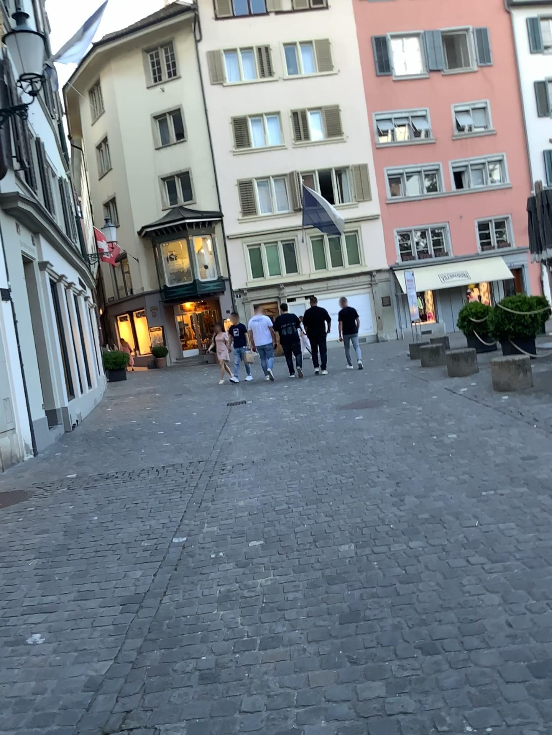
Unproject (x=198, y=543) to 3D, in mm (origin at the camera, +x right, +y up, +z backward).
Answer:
(-475, -1141, -3814)

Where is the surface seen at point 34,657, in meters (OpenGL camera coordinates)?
(-1.03, -1.28, -2.63)

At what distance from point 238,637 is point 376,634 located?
1.90 feet

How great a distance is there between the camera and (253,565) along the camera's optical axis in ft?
10.9

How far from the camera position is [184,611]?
9.47 ft

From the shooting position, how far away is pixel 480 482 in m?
4.11

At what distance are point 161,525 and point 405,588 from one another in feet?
6.74

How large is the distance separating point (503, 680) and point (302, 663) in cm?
71

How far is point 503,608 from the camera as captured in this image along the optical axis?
246cm

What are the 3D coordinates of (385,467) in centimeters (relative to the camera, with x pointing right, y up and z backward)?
(86, -85, -478)

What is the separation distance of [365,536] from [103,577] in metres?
1.49

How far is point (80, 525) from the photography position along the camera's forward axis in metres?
4.45

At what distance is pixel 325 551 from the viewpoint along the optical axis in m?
3.35

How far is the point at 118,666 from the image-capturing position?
250 centimetres

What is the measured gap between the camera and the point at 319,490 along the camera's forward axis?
4.49m

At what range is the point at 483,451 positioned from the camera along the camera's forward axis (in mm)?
4793
